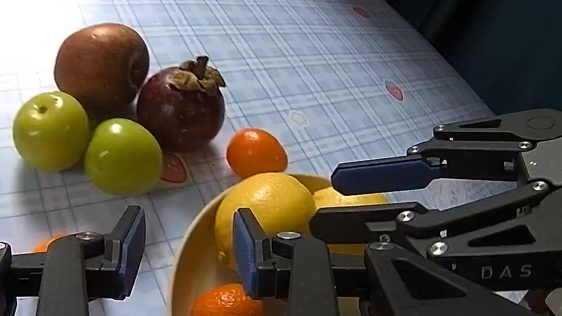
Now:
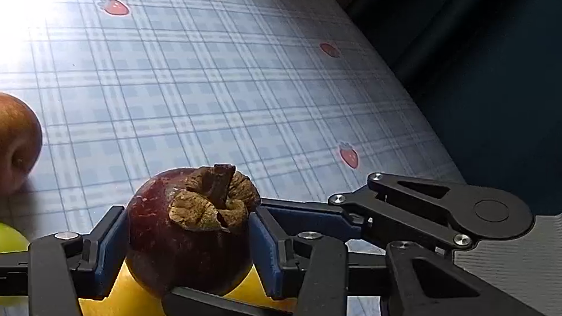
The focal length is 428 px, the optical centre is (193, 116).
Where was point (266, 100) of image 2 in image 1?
[318, 48]
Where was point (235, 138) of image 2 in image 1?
[298, 74]
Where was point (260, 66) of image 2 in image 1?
[307, 23]
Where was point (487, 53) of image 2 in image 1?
[499, 3]
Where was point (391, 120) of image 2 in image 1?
[424, 66]
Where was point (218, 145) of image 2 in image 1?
[285, 78]
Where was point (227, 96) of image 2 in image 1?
[285, 44]
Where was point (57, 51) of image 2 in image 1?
[138, 12]
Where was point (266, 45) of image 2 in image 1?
[309, 8]
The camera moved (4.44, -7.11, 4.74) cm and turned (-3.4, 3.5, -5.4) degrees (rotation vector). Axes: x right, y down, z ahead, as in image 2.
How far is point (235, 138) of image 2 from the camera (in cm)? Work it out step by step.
Same point in image 1: (298, 74)
Lens distortion: small
Corrected for the turn = (298, 74) rotated by (3.4, -3.5, 5.4) degrees = (276, 58)
Shift in y = 58 − 138 = -80 px
Pixels from centre = 58 − 116 = -58 px
Depth = (focal length × move down − pixels from centre × move ahead) ÷ shift = (428 × (-7.11) − (-58) × 4.74) ÷ (-80) = (-3043.08 − (-274.92)) ÷ (-80) = -2768.16 ÷ (-80) = 34.6 cm
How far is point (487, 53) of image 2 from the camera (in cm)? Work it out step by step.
Same point in image 1: (499, 3)
Lens distortion: too large to triangulate
Depth by eye ≈ 46.5 cm
